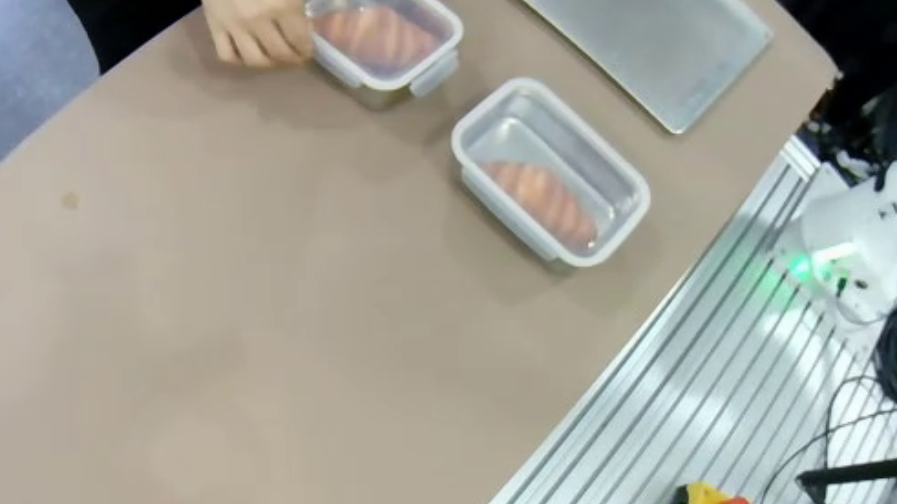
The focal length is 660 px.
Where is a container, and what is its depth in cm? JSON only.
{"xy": [519, 126], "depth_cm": 68.5}
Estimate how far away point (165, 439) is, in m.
0.548
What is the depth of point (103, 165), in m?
0.577
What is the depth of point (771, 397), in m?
0.864
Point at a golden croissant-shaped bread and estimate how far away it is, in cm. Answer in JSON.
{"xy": [530, 183], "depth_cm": 63.5}
